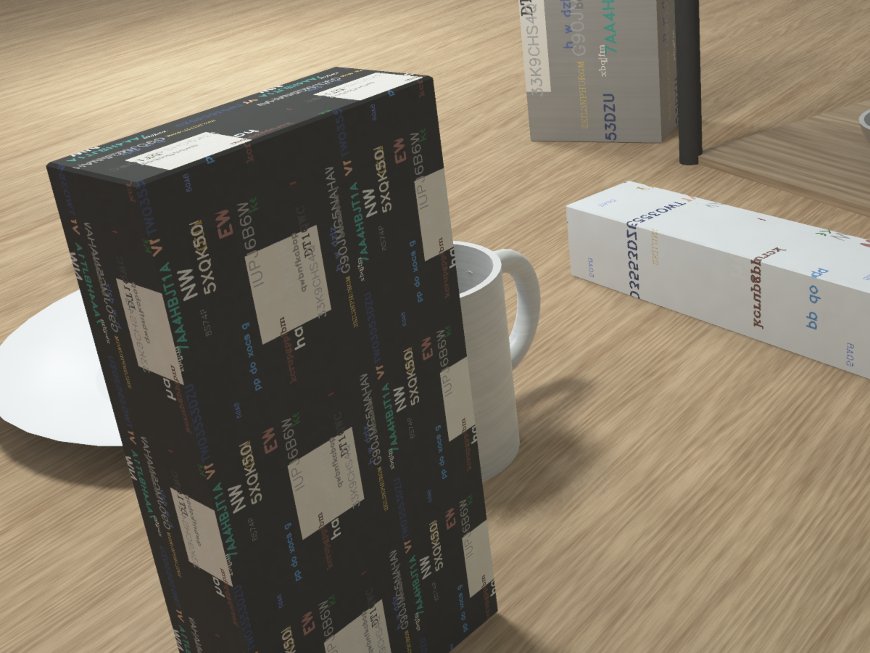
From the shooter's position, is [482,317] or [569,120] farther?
[569,120]

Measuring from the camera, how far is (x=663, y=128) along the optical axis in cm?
80.4

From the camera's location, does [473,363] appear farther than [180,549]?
Yes

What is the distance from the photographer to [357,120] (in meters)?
0.284

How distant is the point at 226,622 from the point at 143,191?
0.388 ft

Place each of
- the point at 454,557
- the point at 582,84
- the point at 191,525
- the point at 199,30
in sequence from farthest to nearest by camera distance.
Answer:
the point at 199,30
the point at 582,84
the point at 454,557
the point at 191,525

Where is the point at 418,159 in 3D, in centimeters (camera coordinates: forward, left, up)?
(30.2, 0.4, 4.4)

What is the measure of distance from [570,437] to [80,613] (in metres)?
0.198

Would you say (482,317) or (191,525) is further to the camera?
(482,317)

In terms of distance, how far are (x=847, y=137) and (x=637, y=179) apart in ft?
0.464

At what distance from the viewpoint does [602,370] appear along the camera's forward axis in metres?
0.515

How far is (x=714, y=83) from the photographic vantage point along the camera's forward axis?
0.931 metres

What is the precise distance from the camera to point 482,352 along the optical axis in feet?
1.396

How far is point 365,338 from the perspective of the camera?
0.990ft

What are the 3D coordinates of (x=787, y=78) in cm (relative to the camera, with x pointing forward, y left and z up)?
(91.8, -28.2, 19.8)

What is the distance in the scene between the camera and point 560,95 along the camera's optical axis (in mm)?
821

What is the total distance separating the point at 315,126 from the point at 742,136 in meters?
0.582

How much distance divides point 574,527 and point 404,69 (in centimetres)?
78.1

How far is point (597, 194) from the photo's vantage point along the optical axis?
0.606m

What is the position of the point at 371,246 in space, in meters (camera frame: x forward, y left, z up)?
(0.296, 0.016, 0.021)

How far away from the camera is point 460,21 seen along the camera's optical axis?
1306 mm

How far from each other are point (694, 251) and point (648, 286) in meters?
0.040

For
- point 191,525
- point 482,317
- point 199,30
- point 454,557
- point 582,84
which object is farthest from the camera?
point 199,30
